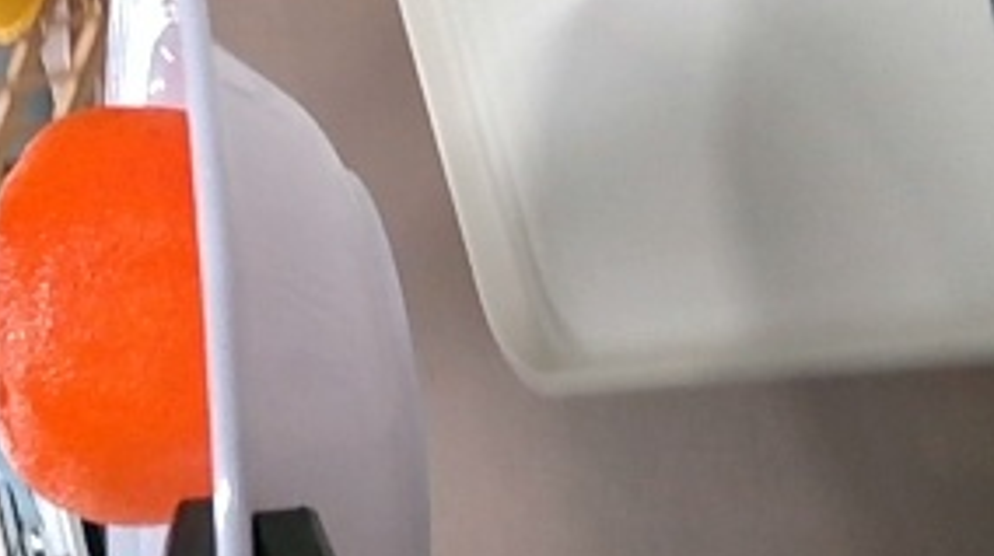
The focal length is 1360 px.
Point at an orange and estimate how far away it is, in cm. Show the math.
Pixel: (92, 239)
Endpoints: (81, 113), (106, 518)
Size in pixels = √((106 - 81)² + (518 - 113)²) = 406 px
Physical size ≈ 6.5 cm
Distance from the camera = focal length × physical size / size in pixels = 1360 × 6.5 / 406 = 21.8 cm
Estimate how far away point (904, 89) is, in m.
0.273
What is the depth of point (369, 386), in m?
0.181
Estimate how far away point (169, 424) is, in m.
0.200
